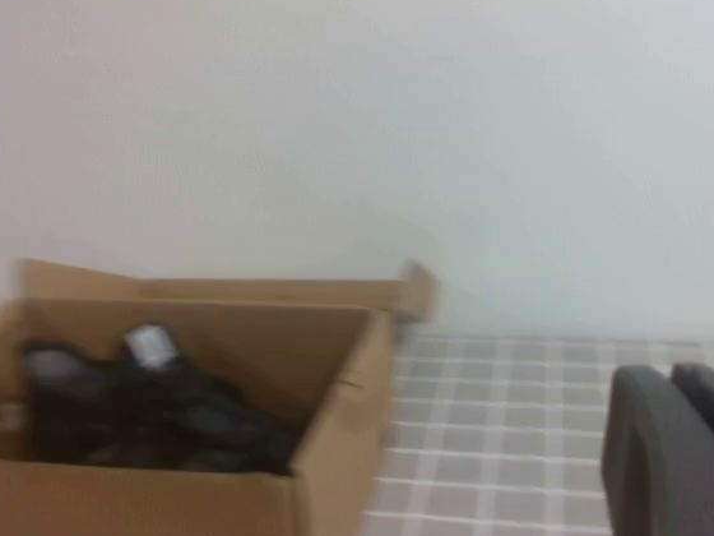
**How far is pixel column 172, row 79 from me, looking through this camera, in mm? No need to be exact. Spell it out.**
Seven hundred fifty-three millimetres

**How far is pixel column 110, row 266 from me, looking through this camera, in mm? No need to be exact. Spell it out.**
Eight hundred fifty-four millimetres

**How far is pixel column 499, row 73 from me, looking through this camera, in mm? No need to be exact. Spell it out.**
Six hundred eighty-eight millimetres

**How far is pixel column 488, row 276 from me, looking through this camera, in mm? No need to be exact. Spell it out.**
Seven hundred sixty-seven millimetres

**How far is pixel column 148, row 198 from me, looking through this camera, in mm? No need to be exact. Spell it out.**
Eight hundred ten millimetres

**How far is pixel column 522, row 322 from me, looking through this camera, in mm? No need to be exact. Spell it out.**
Seven hundred eighty-one millimetres

**Is it more than 400 millimetres from the camera to pixel column 356, row 346?**
Yes

**What is the true 3D distance from pixel column 110, row 266 to pixel column 356, row 346, in mm? No need to be exact. Spell it out.**
Three hundred eighty-seven millimetres

